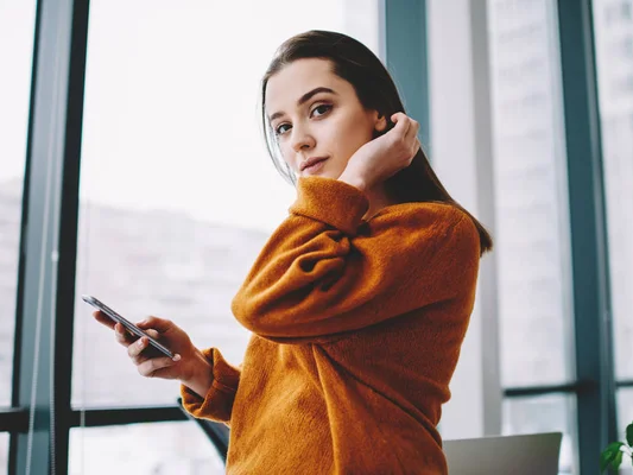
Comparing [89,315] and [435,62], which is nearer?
[89,315]

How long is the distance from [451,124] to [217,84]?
85 cm

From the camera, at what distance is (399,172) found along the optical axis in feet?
3.38

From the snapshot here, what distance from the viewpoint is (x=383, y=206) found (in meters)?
1.01

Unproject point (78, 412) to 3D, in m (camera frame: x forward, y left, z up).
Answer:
(1.46, 0.55, -0.41)

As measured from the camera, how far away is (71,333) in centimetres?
145

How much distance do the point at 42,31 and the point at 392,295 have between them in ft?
4.07

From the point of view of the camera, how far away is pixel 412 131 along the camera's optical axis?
3.00 ft

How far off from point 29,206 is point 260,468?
39.0 inches

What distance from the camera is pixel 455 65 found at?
2.20 m

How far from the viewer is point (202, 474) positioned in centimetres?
169

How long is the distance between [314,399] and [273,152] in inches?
20.6

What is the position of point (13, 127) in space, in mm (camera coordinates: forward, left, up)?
(1496, 728, 264)

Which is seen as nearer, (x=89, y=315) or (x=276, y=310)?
(x=276, y=310)

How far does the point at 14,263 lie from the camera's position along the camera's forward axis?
147cm

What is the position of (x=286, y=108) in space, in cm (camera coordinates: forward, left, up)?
(95, 5, 20)

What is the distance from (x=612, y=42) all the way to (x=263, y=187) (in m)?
2.33

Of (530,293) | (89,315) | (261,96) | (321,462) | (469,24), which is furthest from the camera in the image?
(530,293)

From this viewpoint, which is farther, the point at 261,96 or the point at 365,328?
the point at 261,96

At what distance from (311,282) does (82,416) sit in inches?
36.9

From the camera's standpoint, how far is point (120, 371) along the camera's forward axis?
156 centimetres

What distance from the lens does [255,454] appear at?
0.84m

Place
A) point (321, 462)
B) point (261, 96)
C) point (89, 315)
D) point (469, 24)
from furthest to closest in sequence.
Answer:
point (469, 24)
point (89, 315)
point (261, 96)
point (321, 462)
